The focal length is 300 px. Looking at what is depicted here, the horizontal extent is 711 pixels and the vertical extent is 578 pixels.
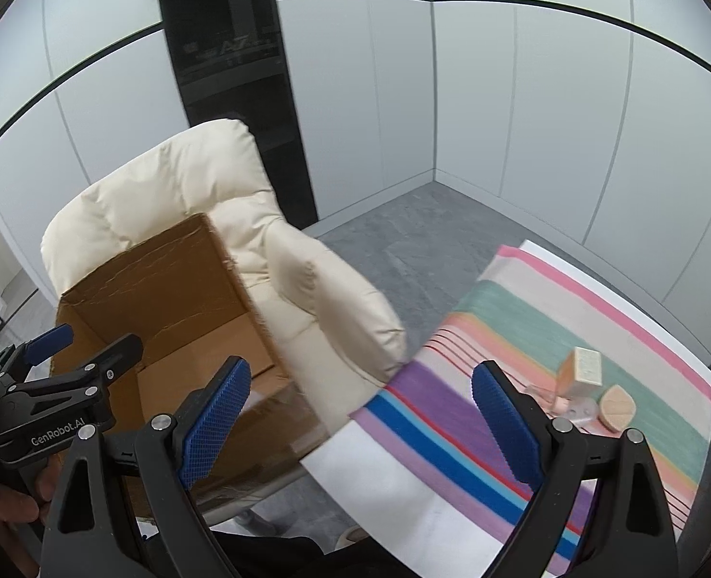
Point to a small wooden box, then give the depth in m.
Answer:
(581,371), 0.273 m

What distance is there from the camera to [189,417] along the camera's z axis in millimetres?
72

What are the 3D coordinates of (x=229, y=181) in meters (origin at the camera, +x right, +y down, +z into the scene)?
(-0.236, -0.199, 0.492)

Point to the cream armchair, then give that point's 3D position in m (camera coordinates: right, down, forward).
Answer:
[319,308], at (-0.054, 0.030, 0.449)

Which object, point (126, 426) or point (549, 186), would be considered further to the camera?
point (549, 186)

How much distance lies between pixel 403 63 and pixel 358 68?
0.814ft

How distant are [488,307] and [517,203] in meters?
1.051

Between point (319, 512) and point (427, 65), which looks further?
point (427, 65)

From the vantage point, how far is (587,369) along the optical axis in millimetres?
272

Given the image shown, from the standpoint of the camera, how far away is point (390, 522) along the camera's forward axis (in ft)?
0.802

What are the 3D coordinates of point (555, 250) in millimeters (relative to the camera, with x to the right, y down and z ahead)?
(898, -166, 1106)

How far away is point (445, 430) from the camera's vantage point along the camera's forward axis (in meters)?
0.310

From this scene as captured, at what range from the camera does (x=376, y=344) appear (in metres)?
0.368

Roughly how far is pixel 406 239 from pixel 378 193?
1.026 feet

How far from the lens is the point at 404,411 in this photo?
0.333 metres

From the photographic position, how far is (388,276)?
112.5 centimetres

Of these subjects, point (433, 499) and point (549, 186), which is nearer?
point (433, 499)

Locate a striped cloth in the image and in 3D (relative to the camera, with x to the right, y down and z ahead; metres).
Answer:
[526, 361], at (0.233, 0.101, 0.350)

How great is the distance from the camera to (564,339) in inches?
14.14

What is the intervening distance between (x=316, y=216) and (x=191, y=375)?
957 mm

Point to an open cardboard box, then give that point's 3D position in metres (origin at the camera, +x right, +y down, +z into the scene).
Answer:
(165,275), at (-0.287, -0.019, 0.382)
